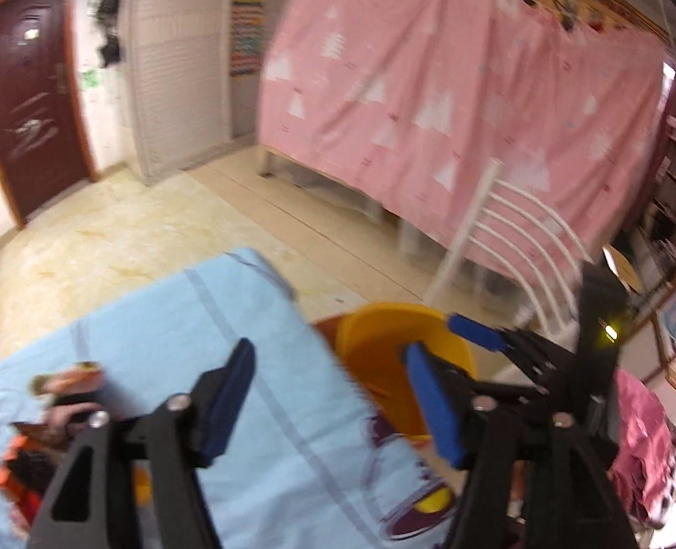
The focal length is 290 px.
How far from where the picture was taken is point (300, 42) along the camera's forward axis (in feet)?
4.008

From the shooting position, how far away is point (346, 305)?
1.254 meters

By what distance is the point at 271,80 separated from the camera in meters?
1.420

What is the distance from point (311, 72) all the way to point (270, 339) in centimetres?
153.8

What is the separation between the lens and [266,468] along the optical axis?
0.616ft

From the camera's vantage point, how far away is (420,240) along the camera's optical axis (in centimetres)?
145.1

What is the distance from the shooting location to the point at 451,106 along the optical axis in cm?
103.9

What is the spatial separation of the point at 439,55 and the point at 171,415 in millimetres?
1428

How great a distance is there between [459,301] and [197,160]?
2054 millimetres

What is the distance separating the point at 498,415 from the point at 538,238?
1.281 metres

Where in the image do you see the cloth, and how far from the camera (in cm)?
[251, 451], 19.6 cm

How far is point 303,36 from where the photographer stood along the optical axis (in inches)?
47.12

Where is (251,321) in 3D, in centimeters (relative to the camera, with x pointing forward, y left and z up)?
(28.1, 8.6, -4.7)

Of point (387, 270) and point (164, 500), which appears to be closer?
point (164, 500)

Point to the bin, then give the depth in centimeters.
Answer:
(374, 338), 49.8 centimeters

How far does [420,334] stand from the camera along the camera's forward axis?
487mm

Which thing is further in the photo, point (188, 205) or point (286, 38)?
point (188, 205)

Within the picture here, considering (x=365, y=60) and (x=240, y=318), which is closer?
(x=240, y=318)

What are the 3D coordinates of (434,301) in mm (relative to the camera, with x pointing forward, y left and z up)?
(715, -246, -69)

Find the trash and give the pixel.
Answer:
[43,432]
